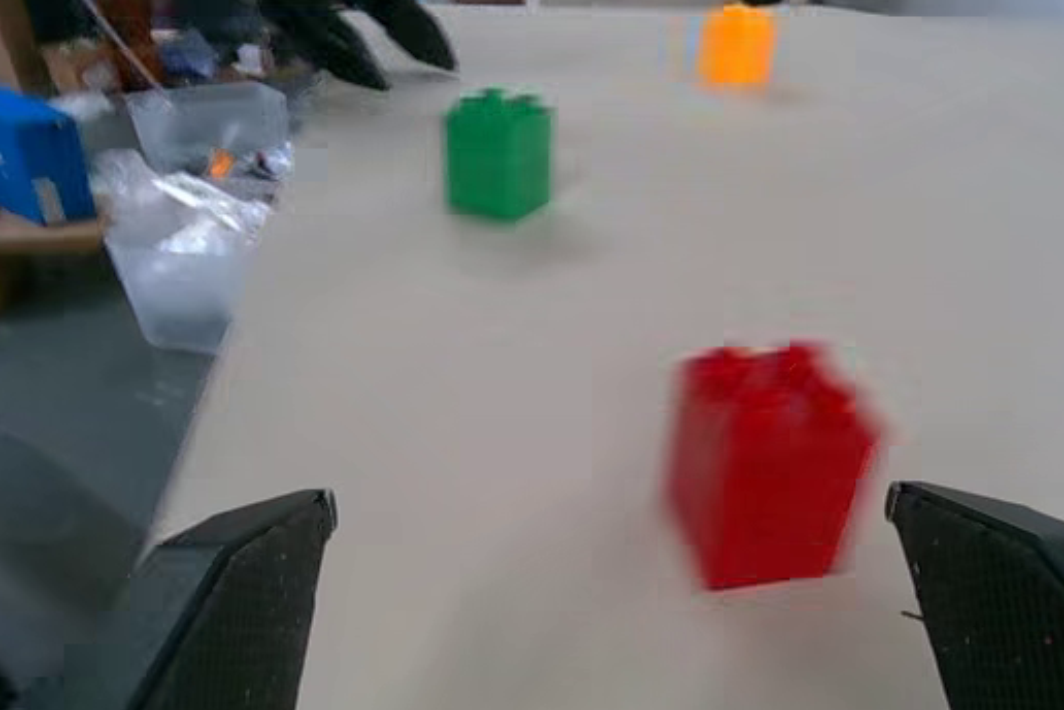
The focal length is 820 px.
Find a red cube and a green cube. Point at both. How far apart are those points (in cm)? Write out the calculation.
Red cube: at (768, 465), depth ~ 14.6 cm
Green cube: at (495, 155), depth ~ 29.9 cm
Gap in the image plane ~ 12.8 cm
Depth gap = 29.9 - 14.6 = 15.3 cm
Total distance = sqrt(gap in the image plane**2 + depth gap**2) = sqrt(12.8**2 + 15.3**2) = 19.9 cm
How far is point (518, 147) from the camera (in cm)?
30.0
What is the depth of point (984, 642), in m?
0.08
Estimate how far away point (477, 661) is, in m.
0.15
